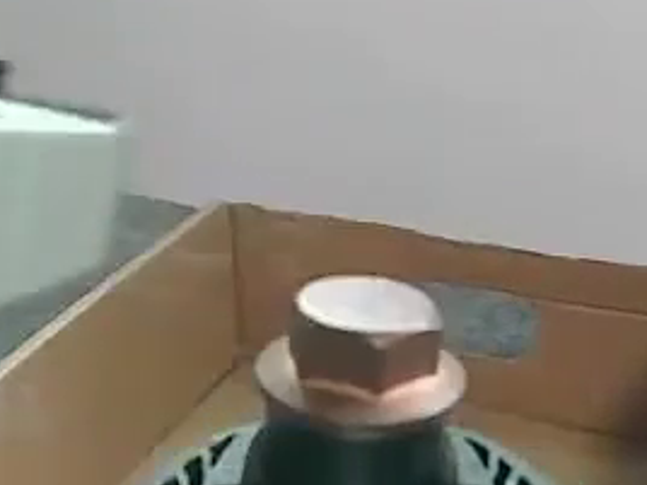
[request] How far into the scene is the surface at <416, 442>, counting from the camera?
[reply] 10.6 cm
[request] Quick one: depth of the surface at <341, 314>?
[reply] 10.7 cm
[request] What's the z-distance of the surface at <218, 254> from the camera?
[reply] 39.3 cm
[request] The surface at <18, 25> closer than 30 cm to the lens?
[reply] no
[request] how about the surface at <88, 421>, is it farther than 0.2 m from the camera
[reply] yes
